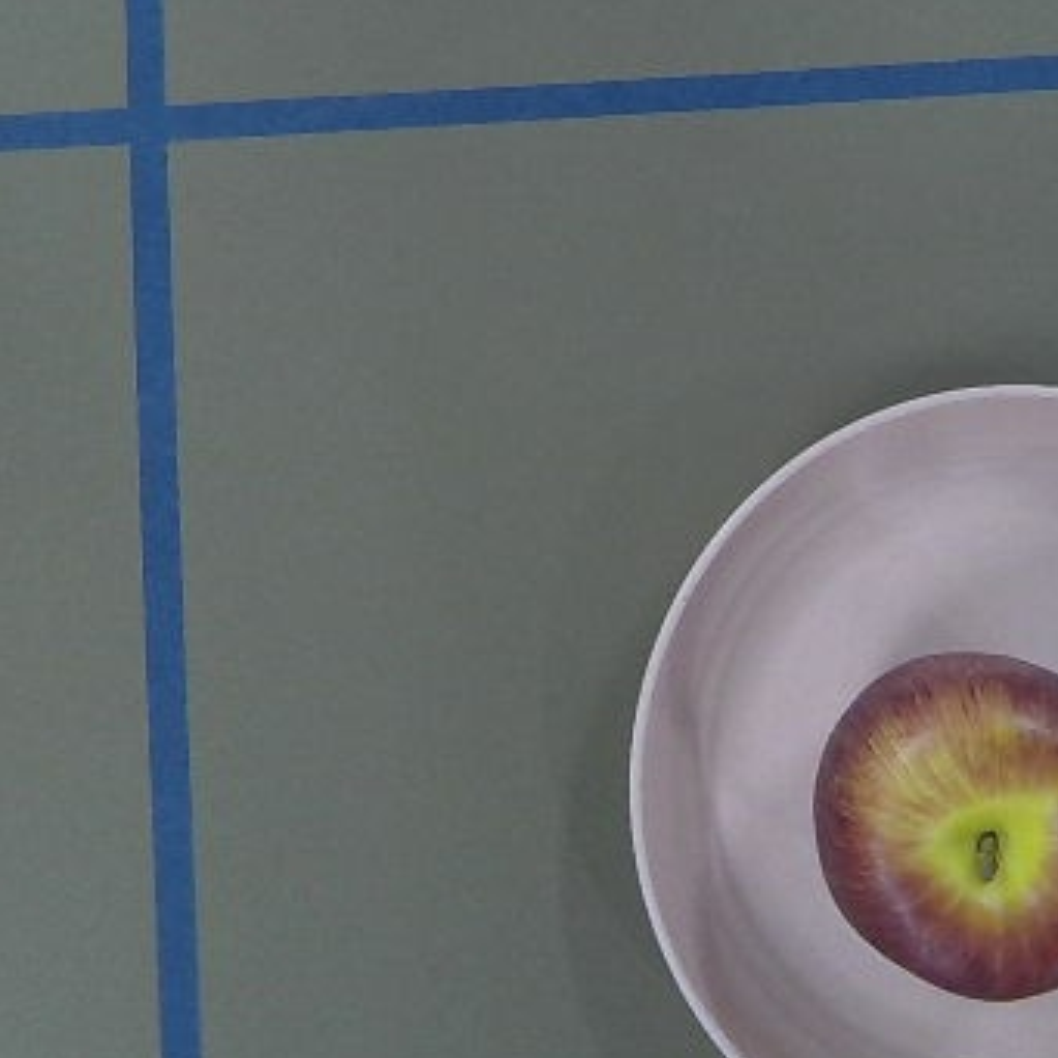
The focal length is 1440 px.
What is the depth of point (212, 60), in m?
0.403
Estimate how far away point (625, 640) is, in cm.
39.2
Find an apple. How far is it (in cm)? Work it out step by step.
Position in the image: (978, 798)
Endpoints: (906, 970), (1055, 673)
Span in the image = √((1055 - 906)² + (970 - 673)²) = 332 px
Actual span ≈ 7.5 cm
Distance = focal length · actual span / span in the image = 1440 · 7.5 / 332 = 32.5 cm
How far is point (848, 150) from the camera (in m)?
0.409
